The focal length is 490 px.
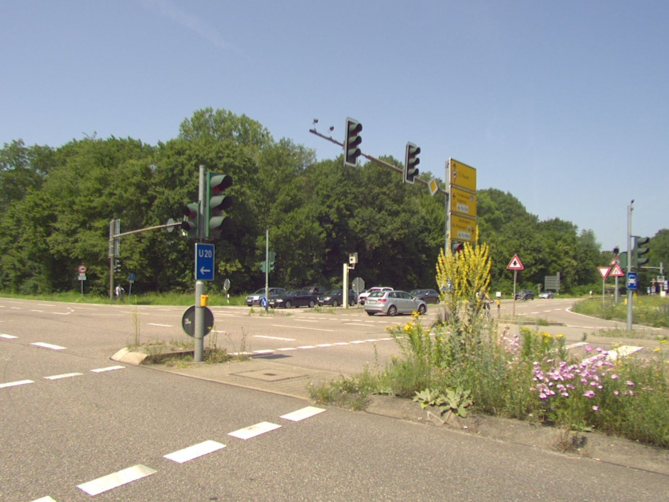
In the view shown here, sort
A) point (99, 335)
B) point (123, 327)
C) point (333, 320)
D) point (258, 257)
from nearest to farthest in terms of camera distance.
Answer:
point (99, 335)
point (123, 327)
point (333, 320)
point (258, 257)

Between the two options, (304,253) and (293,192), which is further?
(304,253)

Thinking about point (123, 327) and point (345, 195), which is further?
point (345, 195)

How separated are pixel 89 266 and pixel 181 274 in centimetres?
870

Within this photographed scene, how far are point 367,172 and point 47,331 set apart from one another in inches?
2032

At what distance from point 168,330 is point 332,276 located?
4925 centimetres

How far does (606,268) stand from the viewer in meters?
32.1

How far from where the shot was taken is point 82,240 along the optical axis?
46.5 metres

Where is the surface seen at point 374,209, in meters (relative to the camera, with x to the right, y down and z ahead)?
(4.96, -5.01, 62.71)

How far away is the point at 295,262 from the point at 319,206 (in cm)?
723

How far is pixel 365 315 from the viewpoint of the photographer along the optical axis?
27616mm

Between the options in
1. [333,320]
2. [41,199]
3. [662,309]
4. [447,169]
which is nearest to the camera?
[447,169]

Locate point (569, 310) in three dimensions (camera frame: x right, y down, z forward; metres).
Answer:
(16.98, 4.24, 36.64)

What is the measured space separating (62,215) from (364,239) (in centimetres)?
3418

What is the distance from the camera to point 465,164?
20.3 m

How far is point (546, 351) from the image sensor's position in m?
5.30

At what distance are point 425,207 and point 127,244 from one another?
146ft

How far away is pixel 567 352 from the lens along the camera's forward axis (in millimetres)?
5242

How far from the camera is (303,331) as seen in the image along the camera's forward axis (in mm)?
16374

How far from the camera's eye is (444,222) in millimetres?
76042

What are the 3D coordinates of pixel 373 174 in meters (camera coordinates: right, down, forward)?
(4.80, -9.24, 62.21)

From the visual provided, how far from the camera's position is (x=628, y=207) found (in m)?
18.5
